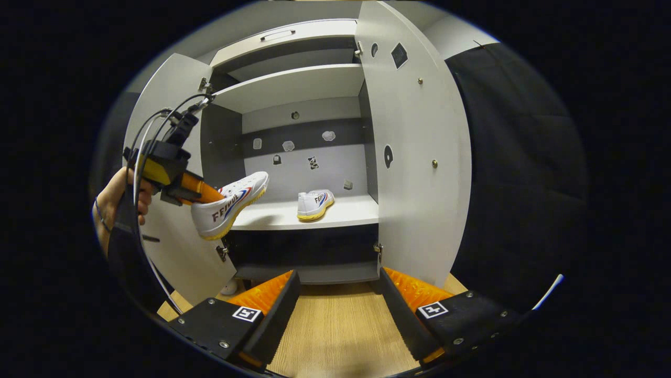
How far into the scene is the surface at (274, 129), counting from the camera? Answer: 59.0 centimeters.
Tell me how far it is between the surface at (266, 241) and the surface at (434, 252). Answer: 72.2 centimeters.
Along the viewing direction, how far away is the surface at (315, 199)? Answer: 40.9 centimeters.
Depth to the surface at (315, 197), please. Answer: 41.4 centimeters.
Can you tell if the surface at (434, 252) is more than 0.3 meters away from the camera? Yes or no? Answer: No.
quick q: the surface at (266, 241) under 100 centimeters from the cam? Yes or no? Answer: Yes.
